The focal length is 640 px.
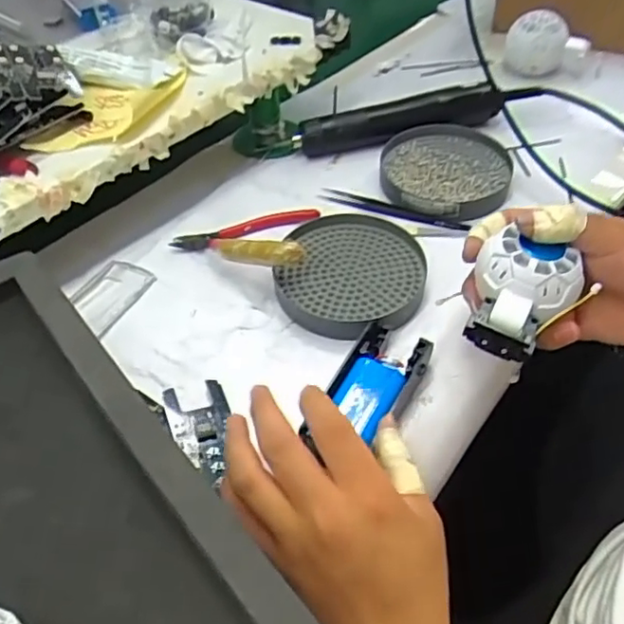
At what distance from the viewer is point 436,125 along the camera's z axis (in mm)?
615

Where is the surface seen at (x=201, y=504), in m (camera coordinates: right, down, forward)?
(-0.048, 0.084, 0.277)

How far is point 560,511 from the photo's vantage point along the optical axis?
2.247 feet

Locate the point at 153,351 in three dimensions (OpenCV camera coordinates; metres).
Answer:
(-0.112, 0.028, 0.449)

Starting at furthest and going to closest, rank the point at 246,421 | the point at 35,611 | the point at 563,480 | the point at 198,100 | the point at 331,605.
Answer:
the point at 563,480
the point at 198,100
the point at 246,421
the point at 331,605
the point at 35,611

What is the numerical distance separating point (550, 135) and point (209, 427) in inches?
17.80

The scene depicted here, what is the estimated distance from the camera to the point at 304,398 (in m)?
0.334

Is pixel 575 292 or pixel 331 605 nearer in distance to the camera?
pixel 331 605

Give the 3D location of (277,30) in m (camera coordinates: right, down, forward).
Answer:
(-0.033, -0.264, 0.599)

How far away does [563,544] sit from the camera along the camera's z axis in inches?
26.86

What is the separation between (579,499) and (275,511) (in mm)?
492

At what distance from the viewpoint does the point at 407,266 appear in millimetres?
492

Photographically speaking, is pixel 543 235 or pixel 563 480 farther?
pixel 563 480

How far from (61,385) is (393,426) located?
0.585ft

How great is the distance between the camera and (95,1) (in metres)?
0.619

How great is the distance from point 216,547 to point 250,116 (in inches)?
17.84

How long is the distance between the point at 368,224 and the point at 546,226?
0.175 meters

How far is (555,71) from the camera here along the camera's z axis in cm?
70.7

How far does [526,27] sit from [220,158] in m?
0.372

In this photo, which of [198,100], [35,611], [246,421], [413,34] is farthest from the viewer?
[413,34]

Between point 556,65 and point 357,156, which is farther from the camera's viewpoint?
point 556,65

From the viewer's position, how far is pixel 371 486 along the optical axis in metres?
0.303

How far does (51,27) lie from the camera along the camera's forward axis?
0.631m
